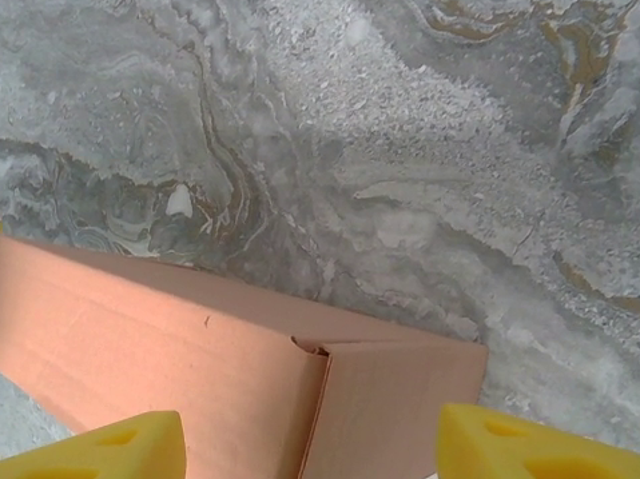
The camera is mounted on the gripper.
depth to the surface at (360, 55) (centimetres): 22.7
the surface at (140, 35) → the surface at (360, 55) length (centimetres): 17.0
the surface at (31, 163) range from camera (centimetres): 38.3
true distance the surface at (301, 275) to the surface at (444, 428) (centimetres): 14.3
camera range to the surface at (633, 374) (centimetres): 15.5
